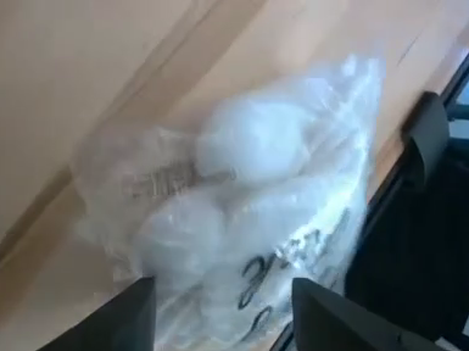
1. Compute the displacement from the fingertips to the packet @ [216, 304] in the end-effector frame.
left: 0.2 in; down: 0.0 in; back: 0.2 in
